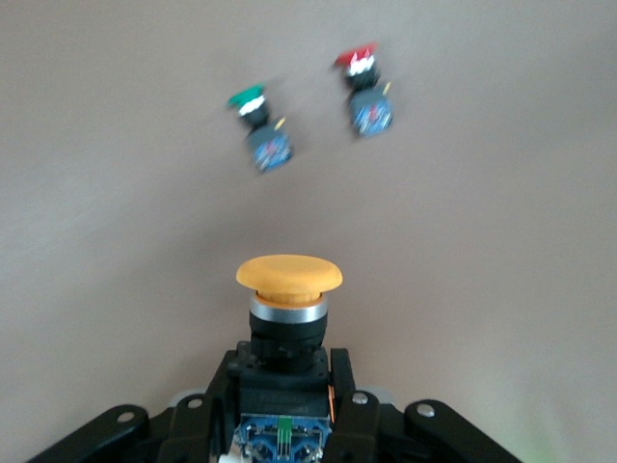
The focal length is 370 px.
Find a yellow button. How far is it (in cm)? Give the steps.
Pixel: (283, 279)
Edge pixels: (237, 280), (341, 280)
Span in pixels = 341 - 237 = 104 px
Physical span ~ 4.1 cm
Distance = focal length * physical span / span in pixels = 370 * 4.1 / 104 = 14.6 cm
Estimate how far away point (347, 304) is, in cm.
45.9
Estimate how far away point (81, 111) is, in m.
0.382
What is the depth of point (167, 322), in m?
0.466
